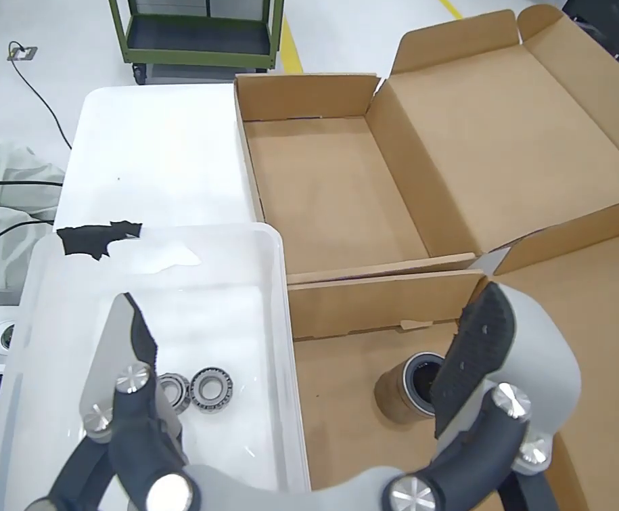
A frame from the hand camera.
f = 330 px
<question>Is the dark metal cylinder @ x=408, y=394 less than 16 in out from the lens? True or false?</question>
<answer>true</answer>
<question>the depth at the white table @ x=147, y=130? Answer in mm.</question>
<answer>466 mm</answer>
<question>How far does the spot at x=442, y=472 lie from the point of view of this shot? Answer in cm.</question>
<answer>6.3 cm</answer>
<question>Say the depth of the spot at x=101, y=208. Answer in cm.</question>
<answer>38.8 cm</answer>
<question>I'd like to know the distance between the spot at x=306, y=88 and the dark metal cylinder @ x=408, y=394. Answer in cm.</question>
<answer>42.5 cm</answer>
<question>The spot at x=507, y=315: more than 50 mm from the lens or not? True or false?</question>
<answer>true</answer>
